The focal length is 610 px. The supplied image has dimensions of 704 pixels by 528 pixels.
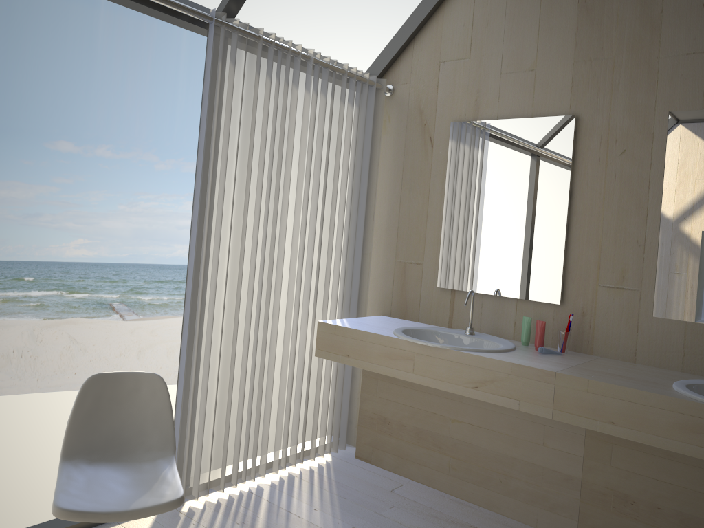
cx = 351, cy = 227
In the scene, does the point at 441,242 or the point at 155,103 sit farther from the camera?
the point at 155,103

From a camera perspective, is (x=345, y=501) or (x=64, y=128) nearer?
(x=345, y=501)

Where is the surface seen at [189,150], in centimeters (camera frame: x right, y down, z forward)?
(-346, -163, 1295)

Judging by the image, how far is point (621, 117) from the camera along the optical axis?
2677mm

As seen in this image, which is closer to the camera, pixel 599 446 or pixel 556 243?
pixel 599 446

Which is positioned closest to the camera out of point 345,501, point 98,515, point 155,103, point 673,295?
point 98,515

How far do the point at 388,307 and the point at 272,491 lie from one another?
113 cm

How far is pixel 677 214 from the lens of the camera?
252 centimetres

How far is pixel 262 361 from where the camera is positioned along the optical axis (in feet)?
9.31

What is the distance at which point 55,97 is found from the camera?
37.9 feet

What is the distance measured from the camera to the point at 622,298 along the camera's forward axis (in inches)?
103

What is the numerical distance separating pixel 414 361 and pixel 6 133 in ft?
35.9

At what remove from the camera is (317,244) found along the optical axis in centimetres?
311

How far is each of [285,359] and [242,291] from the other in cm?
44

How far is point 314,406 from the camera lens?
10.4ft

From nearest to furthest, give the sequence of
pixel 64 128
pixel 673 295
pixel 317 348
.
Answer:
1. pixel 673 295
2. pixel 317 348
3. pixel 64 128

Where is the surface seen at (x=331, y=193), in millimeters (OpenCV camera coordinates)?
(-109, -177, 3173)

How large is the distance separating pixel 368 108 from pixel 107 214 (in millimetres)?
10099

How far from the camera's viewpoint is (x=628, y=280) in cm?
262

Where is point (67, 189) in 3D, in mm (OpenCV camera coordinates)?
(-5483, -734, 11739)

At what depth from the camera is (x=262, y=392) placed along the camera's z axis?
2.90 meters

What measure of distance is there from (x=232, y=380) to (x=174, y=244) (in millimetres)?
10664

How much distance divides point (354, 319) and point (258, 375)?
61 centimetres
